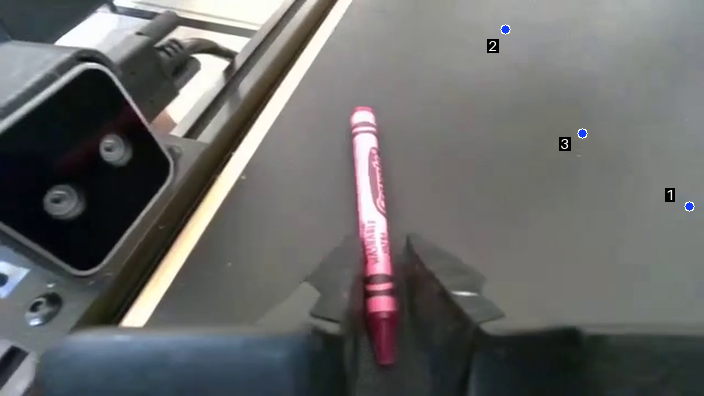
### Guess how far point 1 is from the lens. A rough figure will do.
123 mm from the camera.

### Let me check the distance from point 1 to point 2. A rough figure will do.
Straight line: 118 mm.

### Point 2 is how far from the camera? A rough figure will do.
It's roughly 188 mm from the lens.

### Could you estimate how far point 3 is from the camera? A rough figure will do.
Somewhere near 143 mm.

